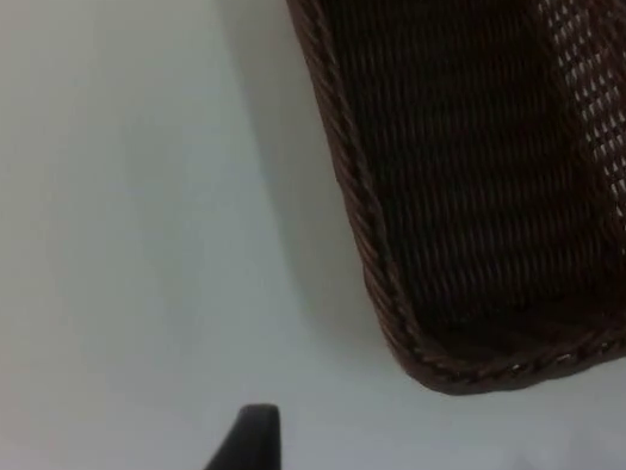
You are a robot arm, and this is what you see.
> How far is pixel (274, 57) from pixel (550, 335) (inches)? Just the number.
8.6
> How far is pixel (74, 31) from pixel (601, 97) (inches)? Just the number.
11.8
> How far is pixel (186, 137) from pixel (190, 440) (inches)? Just the number.
6.4
> How far does pixel (186, 137) lie from the point of view of this shot (inches)? Just the number.
15.9
> closer one? pixel (550, 335) / pixel (246, 121)
pixel (550, 335)
> I'd like the distance from the camera to pixel (601, 97). Give it in inches. Just the number.
16.7
